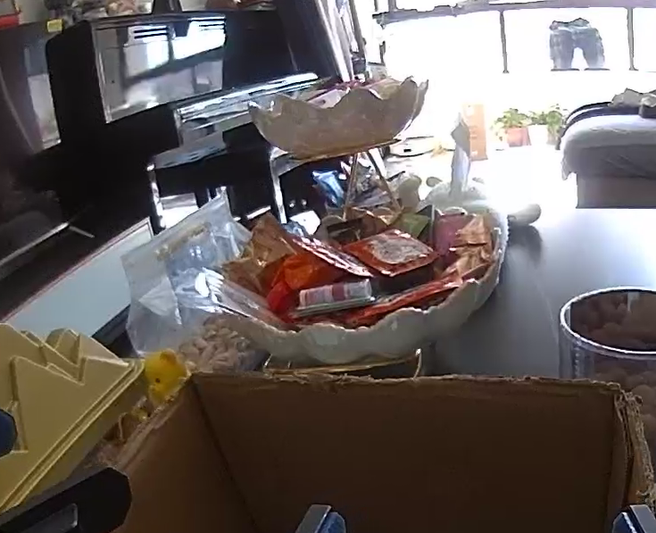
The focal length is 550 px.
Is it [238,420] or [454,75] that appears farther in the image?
[454,75]

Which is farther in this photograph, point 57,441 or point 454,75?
point 454,75

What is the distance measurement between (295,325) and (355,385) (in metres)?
0.25

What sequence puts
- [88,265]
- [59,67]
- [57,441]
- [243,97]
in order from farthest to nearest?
[243,97]
[59,67]
[88,265]
[57,441]

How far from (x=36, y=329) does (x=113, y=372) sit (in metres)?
1.06

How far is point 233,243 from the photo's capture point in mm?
670

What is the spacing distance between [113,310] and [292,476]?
1.43m

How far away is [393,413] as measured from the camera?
0.25m

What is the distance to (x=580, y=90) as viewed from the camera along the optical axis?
354.1 cm

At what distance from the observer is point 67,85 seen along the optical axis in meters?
1.68

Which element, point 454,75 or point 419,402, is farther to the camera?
point 454,75

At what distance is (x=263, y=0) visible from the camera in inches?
100.37

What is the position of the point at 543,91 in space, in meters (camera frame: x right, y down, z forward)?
(1.470, -1.324, 3.654)

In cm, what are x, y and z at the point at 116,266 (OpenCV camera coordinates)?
(-65.3, -2.3, 160.4)

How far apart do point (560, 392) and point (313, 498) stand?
0.522ft

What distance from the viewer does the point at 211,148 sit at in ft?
7.04

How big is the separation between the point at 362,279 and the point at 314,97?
0.18m

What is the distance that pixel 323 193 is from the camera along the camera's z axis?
0.91 metres

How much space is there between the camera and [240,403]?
290 mm

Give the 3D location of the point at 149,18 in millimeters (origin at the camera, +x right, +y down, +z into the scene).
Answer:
(-714, -932, 1849)

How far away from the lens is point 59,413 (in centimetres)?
37.0

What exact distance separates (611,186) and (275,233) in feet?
4.78

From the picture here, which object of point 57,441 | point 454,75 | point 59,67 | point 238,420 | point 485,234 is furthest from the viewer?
point 454,75
